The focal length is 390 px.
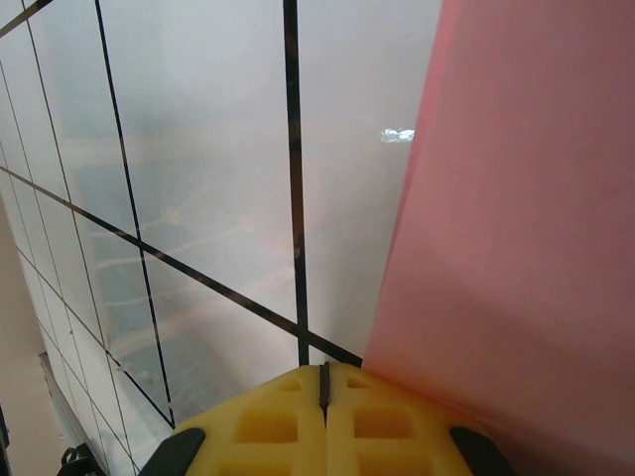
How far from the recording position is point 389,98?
0.065 metres

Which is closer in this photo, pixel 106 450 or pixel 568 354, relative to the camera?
pixel 568 354

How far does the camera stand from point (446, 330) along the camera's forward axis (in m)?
0.068

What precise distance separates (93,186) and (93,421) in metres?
0.313

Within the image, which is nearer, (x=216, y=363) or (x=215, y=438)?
(x=215, y=438)

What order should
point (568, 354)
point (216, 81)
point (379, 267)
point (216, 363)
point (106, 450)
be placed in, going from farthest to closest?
point (106, 450) → point (216, 363) → point (216, 81) → point (379, 267) → point (568, 354)

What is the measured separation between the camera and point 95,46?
5.73 inches

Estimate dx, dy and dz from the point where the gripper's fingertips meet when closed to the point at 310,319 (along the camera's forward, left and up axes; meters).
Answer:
(0.003, 0.004, 0.015)

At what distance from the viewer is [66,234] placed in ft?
0.854

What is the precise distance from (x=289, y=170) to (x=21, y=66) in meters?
0.240

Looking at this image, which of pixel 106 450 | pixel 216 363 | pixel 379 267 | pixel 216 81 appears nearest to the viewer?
pixel 379 267

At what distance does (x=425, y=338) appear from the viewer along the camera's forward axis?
0.237 ft

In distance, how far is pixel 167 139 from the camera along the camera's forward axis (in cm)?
12.4

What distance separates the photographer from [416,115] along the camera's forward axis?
62 mm

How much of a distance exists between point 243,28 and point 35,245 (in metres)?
0.378

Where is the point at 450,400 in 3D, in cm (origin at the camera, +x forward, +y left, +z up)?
(7.1, -2.4, -2.9)

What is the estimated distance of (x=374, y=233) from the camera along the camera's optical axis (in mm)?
74

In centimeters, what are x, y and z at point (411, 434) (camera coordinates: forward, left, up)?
(6.5, -1.6, -3.2)

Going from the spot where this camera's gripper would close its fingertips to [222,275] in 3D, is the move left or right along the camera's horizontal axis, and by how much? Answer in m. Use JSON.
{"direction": "left", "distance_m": 0.031}

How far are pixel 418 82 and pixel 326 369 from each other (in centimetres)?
5.9

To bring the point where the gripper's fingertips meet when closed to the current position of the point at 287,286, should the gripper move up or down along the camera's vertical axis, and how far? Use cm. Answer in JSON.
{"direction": "up", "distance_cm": 2.3}

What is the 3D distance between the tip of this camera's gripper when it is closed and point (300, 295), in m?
0.023

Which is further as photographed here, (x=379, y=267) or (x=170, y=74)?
(x=170, y=74)

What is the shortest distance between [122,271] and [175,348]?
53 mm

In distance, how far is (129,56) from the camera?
128 mm

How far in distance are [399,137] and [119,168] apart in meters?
0.134

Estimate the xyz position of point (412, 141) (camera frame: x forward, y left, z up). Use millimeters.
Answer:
(64, -16, 16)
